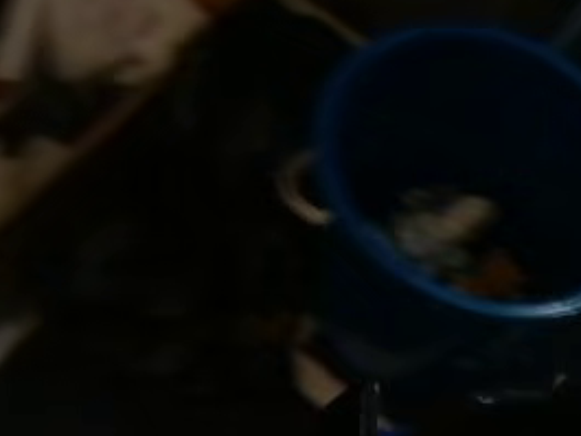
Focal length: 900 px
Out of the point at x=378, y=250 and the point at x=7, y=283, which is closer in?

point at x=378, y=250

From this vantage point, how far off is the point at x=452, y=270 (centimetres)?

87.2

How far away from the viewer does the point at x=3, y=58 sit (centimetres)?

88.6

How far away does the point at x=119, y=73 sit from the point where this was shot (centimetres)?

93.1

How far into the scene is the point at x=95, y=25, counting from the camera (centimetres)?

92.0

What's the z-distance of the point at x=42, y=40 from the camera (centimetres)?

91.1

